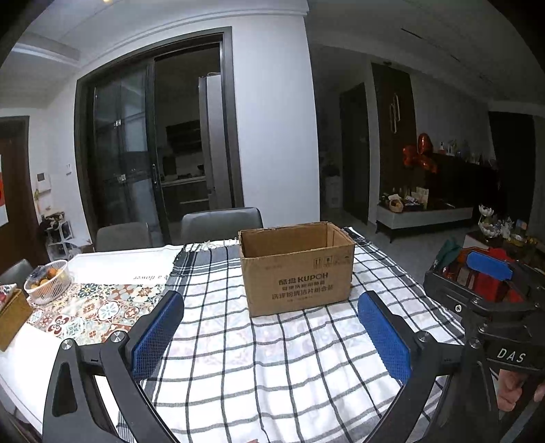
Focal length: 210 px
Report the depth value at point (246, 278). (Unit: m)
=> 0.391 metres
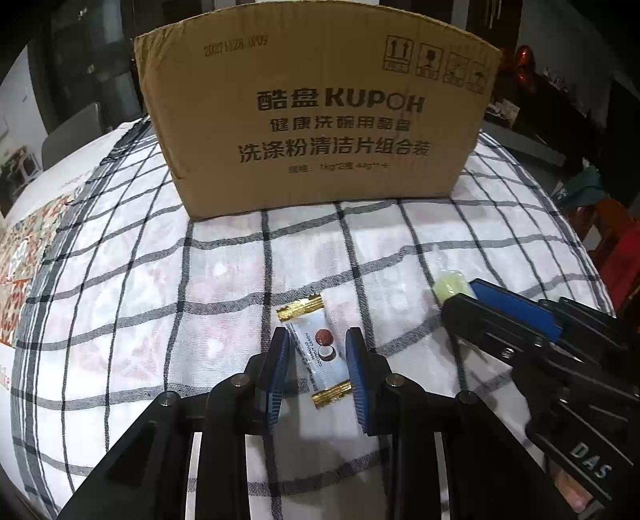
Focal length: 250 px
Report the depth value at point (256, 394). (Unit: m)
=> 0.073 metres
